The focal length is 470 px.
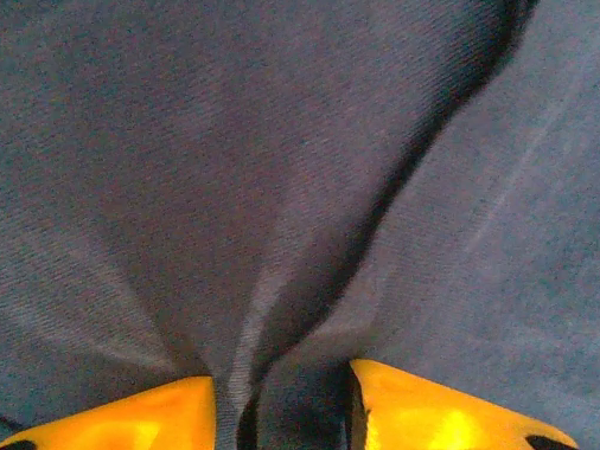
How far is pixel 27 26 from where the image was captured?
0.064 meters

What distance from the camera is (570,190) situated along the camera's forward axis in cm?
10.1

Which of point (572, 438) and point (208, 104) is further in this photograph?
point (572, 438)

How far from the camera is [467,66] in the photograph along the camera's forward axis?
0.084 metres

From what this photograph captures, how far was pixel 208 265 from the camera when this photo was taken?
8.6 centimetres

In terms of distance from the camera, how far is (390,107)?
0.083 metres

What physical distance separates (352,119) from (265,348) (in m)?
0.049

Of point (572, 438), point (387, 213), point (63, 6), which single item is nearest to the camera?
point (63, 6)

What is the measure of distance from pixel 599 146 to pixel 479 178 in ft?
0.090

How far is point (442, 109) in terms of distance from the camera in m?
0.086

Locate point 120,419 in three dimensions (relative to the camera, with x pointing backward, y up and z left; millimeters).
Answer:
(-70, -30, 28)

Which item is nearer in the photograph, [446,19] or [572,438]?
[446,19]

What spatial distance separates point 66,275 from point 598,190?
0.108 metres

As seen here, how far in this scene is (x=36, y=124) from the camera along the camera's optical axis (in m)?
0.069

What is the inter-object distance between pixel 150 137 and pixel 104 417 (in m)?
0.044

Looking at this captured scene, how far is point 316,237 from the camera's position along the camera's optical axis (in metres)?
0.089

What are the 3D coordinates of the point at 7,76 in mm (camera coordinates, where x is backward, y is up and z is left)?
(-66, 22, 43)

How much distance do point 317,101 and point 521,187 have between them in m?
0.048

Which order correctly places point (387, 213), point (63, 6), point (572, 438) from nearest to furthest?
point (63, 6) < point (387, 213) < point (572, 438)

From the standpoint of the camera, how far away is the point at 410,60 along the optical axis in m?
0.081

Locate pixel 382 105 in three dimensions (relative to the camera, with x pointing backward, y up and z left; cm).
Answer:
(-8.3, 2.1, -1.4)

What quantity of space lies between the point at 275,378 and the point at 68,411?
41 millimetres

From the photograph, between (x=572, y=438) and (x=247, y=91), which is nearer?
(x=247, y=91)
